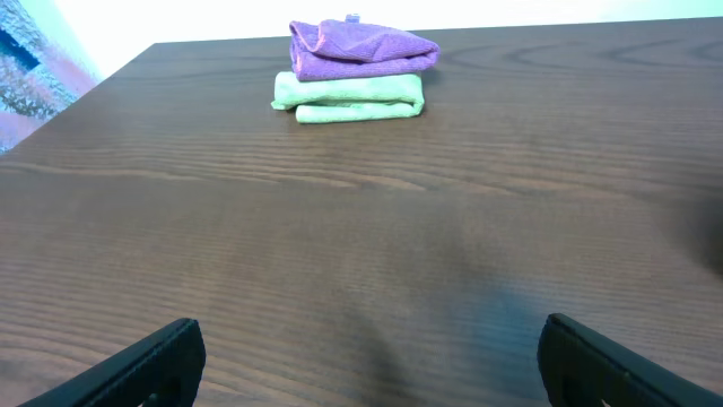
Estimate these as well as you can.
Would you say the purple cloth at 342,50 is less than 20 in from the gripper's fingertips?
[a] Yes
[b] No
a

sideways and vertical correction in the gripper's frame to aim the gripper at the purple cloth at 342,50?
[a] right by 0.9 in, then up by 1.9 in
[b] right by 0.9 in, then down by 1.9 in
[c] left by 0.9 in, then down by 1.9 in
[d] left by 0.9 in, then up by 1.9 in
d

